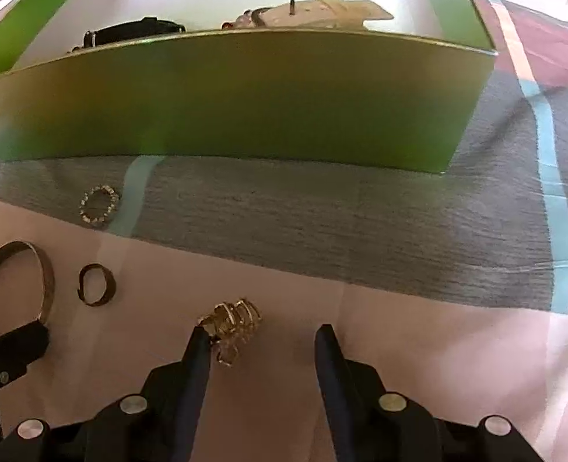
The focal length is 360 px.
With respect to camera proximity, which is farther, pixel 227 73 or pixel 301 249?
pixel 301 249

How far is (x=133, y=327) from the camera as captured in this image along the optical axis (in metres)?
0.134

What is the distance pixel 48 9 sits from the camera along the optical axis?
191 millimetres

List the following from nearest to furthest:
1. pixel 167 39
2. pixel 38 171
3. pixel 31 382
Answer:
pixel 167 39
pixel 31 382
pixel 38 171

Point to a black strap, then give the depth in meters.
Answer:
(135, 28), 0.203 meters

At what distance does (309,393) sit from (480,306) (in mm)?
75

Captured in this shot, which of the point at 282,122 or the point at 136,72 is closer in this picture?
the point at 136,72

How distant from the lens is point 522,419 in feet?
0.340

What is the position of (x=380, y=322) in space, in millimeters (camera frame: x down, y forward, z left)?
(34, 128, -36)

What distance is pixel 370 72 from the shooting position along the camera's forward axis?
0.108 meters

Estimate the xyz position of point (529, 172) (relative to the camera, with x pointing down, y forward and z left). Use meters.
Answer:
(-0.030, 0.149, -0.124)

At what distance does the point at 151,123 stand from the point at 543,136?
0.667 feet

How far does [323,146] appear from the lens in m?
0.148

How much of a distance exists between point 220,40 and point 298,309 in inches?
3.89

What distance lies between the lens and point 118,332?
0.438 feet

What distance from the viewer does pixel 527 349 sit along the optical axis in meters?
0.115

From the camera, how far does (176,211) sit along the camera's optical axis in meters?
0.154

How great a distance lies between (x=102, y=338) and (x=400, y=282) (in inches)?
4.89
